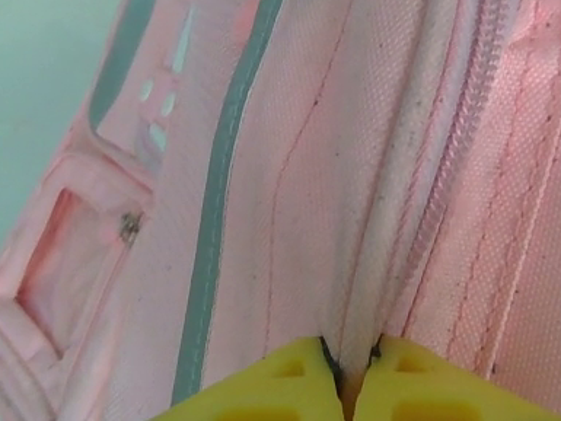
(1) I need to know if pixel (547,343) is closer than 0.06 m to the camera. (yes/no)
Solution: No
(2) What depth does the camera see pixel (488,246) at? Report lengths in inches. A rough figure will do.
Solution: 4 in
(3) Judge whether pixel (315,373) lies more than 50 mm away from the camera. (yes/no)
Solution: Yes
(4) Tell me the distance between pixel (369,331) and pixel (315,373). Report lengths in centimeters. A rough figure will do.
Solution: 1 cm
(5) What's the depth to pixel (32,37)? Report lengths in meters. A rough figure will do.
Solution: 0.47 m
